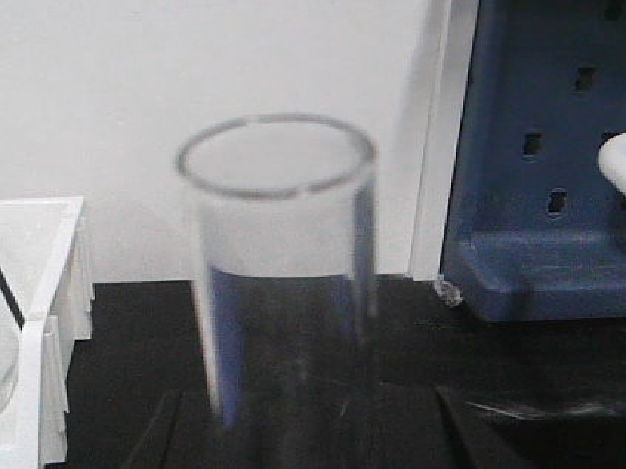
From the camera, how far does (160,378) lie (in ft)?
1.800

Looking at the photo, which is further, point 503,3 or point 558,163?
point 558,163

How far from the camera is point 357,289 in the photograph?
0.087m

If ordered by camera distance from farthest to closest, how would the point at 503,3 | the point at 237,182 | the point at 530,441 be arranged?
the point at 503,3 → the point at 530,441 → the point at 237,182

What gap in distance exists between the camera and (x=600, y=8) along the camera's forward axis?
584mm

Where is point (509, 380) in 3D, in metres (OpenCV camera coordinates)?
(0.151, 0.113, 0.565)

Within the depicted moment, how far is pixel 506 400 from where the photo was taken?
0.544 metres

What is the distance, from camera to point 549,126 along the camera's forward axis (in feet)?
2.052

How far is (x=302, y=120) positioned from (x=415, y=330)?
0.201m

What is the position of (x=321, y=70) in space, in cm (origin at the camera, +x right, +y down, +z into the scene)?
(0.8, -13.5, 61.0)

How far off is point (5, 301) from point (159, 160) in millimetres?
193

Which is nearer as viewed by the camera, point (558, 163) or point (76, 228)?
point (76, 228)

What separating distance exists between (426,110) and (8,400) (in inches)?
15.74

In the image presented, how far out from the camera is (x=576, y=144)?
636 mm

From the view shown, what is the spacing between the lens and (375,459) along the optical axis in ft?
0.301

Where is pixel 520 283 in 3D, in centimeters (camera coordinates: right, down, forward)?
(16.9, 4.0, 60.1)

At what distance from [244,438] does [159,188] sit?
568mm

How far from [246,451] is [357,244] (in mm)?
28

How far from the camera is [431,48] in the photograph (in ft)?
2.009

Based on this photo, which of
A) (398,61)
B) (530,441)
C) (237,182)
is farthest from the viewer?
(398,61)

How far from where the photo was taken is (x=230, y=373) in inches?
3.38

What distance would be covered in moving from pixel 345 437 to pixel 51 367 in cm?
37.6

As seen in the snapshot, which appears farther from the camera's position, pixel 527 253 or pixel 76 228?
pixel 527 253
